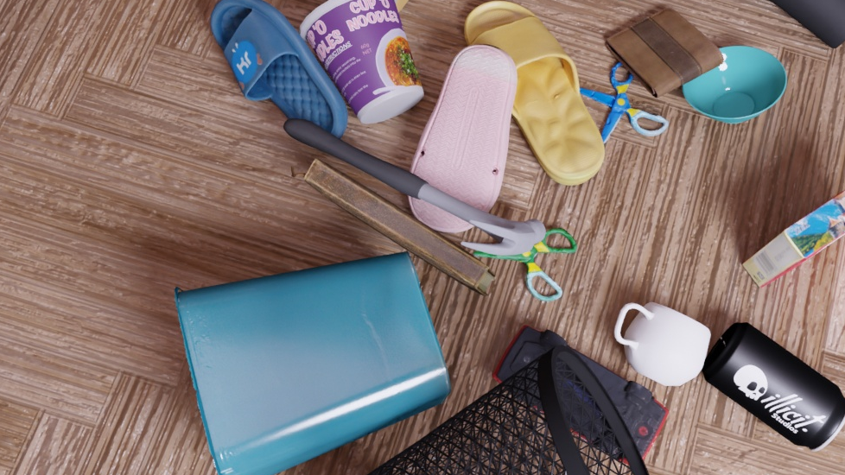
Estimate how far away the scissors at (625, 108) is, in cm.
98.6
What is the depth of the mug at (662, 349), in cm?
86.1
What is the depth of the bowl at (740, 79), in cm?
96.9
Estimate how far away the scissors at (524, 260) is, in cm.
91.5
